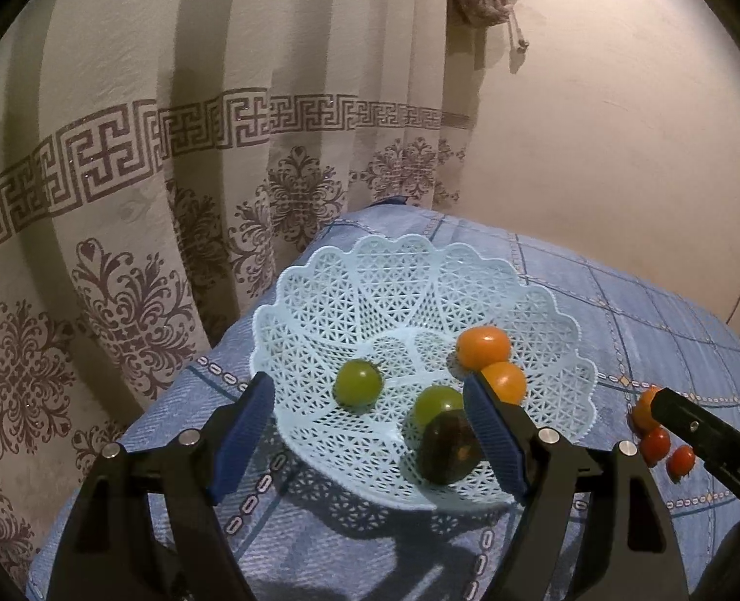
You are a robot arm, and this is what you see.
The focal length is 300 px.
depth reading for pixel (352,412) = 18 centimeters.
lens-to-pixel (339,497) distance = 14 centimeters.
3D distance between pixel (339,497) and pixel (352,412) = 6 centimeters.
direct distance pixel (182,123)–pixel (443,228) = 37 centimeters.
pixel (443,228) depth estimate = 43 centimeters.
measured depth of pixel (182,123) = 20 centimeters.
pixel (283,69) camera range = 27 centimeters.
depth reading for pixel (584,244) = 91 centimeters.
